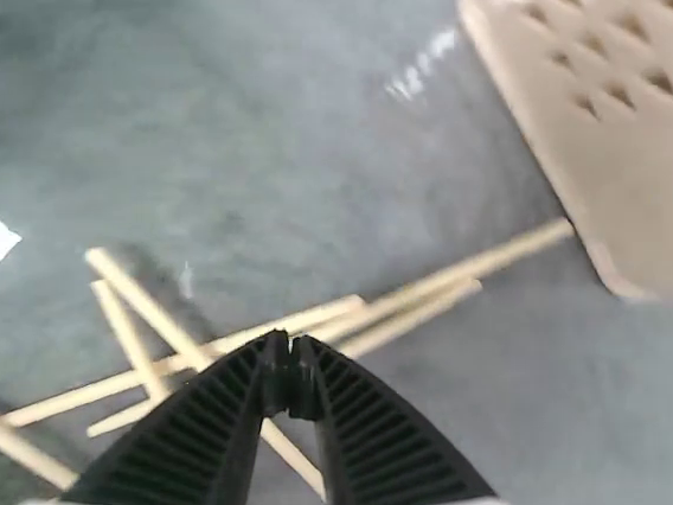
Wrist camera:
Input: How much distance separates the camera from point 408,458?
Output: Close to 9.0 centimetres.
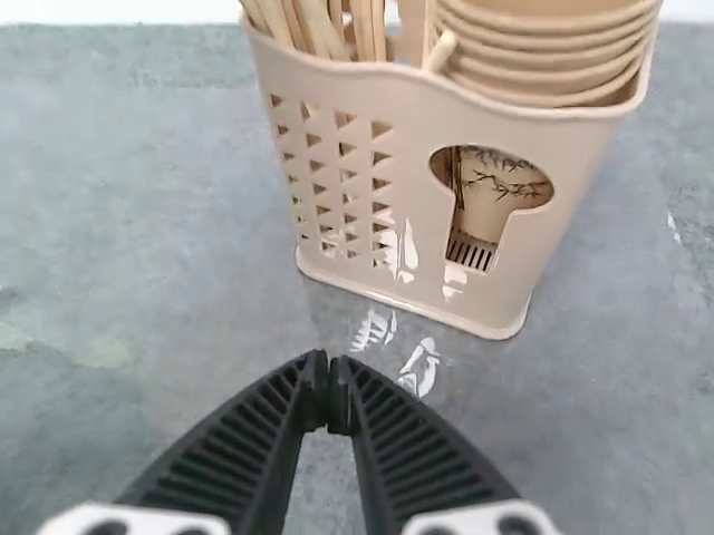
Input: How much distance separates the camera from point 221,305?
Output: Close to 30.6 centimetres.
